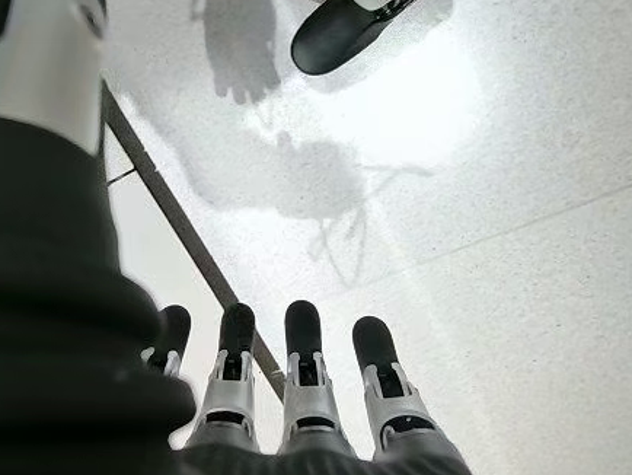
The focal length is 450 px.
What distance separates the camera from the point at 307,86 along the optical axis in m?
0.55

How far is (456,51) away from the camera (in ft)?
1.77

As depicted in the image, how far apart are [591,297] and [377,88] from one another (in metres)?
0.37

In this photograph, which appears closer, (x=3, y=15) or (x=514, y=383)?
(x=3, y=15)

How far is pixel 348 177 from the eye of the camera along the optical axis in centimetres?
58.8

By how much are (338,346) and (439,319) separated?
138 millimetres

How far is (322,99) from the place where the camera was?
55.4 centimetres

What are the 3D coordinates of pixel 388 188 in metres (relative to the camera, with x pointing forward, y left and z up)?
(0.593, -0.088, 0.061)

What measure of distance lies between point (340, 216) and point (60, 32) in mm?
535

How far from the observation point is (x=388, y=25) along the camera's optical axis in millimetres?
528

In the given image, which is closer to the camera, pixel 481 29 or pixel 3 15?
pixel 3 15

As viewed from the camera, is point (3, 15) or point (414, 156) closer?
point (3, 15)

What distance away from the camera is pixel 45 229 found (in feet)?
0.19

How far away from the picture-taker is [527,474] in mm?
689

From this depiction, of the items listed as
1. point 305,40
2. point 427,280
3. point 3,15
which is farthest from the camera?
point 427,280

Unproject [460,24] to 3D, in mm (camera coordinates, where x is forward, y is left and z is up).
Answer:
(530, -153, 231)

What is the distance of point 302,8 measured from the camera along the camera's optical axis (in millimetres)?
520

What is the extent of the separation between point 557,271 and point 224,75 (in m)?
0.48

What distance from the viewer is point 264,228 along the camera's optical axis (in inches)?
24.03

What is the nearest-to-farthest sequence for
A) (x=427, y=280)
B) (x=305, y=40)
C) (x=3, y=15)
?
1. (x=3, y=15)
2. (x=305, y=40)
3. (x=427, y=280)

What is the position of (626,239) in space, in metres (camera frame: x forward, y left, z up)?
(0.613, -0.360, -0.002)

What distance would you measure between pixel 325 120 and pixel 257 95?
89 mm

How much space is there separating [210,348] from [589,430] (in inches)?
20.51
